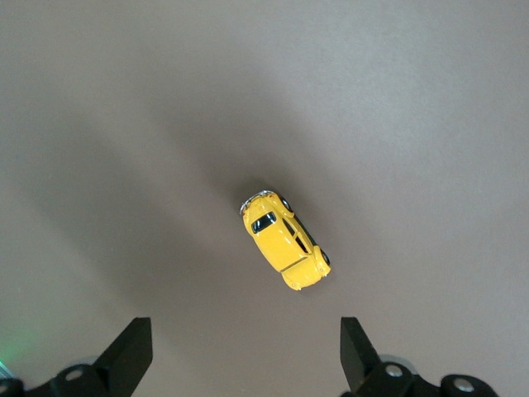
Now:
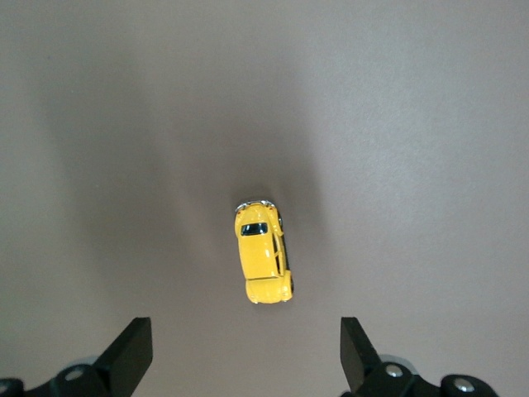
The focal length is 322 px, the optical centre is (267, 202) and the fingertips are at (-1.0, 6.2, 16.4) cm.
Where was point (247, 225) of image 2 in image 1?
[256, 221]
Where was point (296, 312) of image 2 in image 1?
[343, 281]
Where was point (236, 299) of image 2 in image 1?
[282, 293]
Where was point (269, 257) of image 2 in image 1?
[290, 242]
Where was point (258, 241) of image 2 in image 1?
[272, 231]
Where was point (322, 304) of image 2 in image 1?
[365, 263]
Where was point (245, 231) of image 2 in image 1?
[256, 228]
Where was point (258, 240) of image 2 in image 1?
[272, 231]
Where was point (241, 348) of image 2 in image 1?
[308, 336]
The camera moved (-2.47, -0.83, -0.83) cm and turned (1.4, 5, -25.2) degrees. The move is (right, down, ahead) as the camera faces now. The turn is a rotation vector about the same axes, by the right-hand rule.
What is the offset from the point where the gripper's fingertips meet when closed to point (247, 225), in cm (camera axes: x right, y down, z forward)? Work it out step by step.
Same point in image 1: (256, 221)
Lens distortion: small
Corrected for the turn = (256, 221) rotated by (-1.4, -5, 25.2) degrees = (220, 216)
Parallax in x = 220 - 247 = -27 px
Pixels from centre = 220 - 267 = -47 px
Depth = (focal length * move right - pixels from centre * move ahead) / parallax = (322 * (-2.47) - (-47) * (-0.83)) / (-27) = (-795.34 - 39.01) / (-27) = -834.35 / (-27) = 30.9 cm
Right of the camera = (x - centre x) * depth / focal length = (247 - 267) * 30.9 / 322 = -1.9 cm
Down from the camera = (y - centre y) * depth / focal length = (225 - 202) * 30.9 / 322 = 2.2 cm
From the fingertips = (right, down, depth) - fingertips = (-1.9, 2.2, 30.9) - (-1.0, 6.2, 16.4) = (-0.9, -4.0, 14.5) cm
Between the fingers? no
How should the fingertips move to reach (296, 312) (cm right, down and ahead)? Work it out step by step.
Same point in image 1: (343, 281)
Lens distortion: small
Corrected for the turn = (343, 281) rotated by (-1.4, -5, 25.2) degrees = (273, 307)
Parallax in x = 273 - 296 = -23 px
Pixels from centre = 273 - 267 = 6 px
Depth = (focal length * move right - pixels from centre * move ahead) / parallax = (322 * (-2.47) - 6 * (-0.83)) / (-23) = (-795.34 - (-4.98)) / (-23) = -790.36 / (-23) = 34.4 cm
Right of the camera = (x - centre x) * depth / focal length = (296 - 267) * 34.4 / 322 = 3.1 cm
Down from the camera = (y - centre y) * depth / focal length = (312 - 202) * 34.4 / 322 = 11.8 cm
From the fingertips = (right, down, depth) - fingertips = (3.1, 11.8, 34.4) - (-1.0, 6.2, 16.4) = (4.1, 5.6, 18.0) cm
Between the fingers? no
